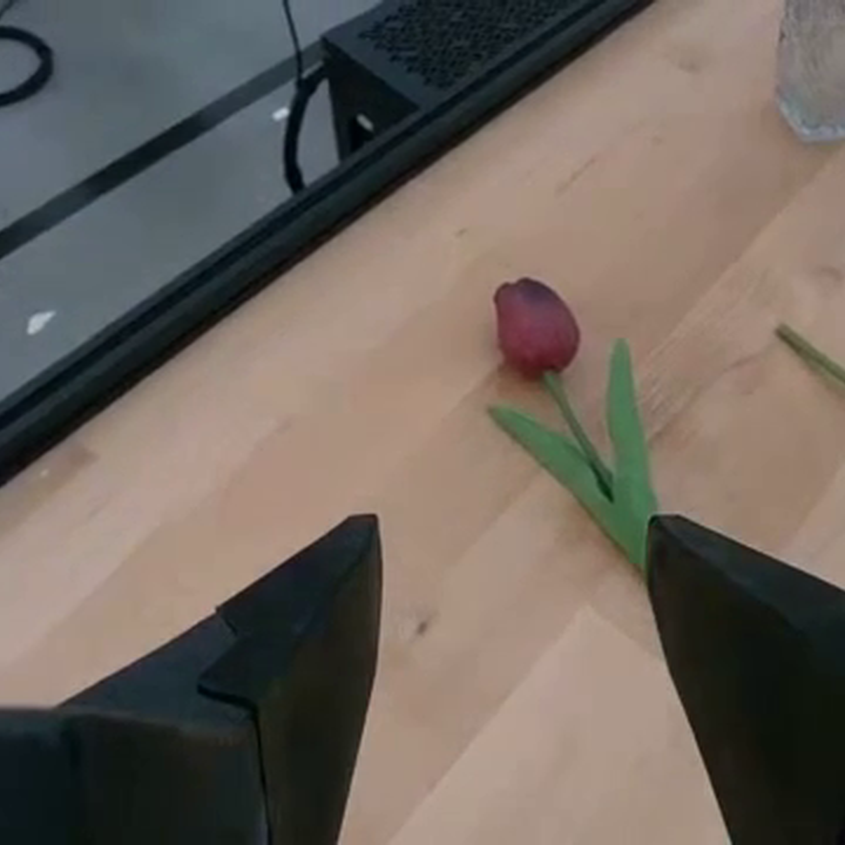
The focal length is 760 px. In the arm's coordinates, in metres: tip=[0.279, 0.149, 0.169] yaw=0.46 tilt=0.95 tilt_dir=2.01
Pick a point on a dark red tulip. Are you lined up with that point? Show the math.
Dark red tulip: pixel (538, 327)
Spot straight below the gripper: (462, 783)
Offset right in the picture ≈ 0.032 m
Offset up in the picture ≈ 0.171 m
Picture right, in the arm's axes = (cos(yaw), sin(yaw)) = (cos(0.46), sin(0.46)) = (0.896, 0.444)
Picture up, in the arm's axes = (-sin(yaw), cos(yaw)) = (-0.444, 0.896)
Move = offset right × picture right + offset up × picture up = 0.032 × (0.896, 0.444) + 0.171 × (-0.444, 0.896) = (-0.047, 0.167) m
New position = tip + move = (0.279, 0.149) + (-0.047, 0.167) = (0.232, 0.316) m
Distance to move = √((-0.047)² + 0.167²) = 0.173 m
Lined up (within 0.02 m)? 0.173 ≥ 0.02, so no
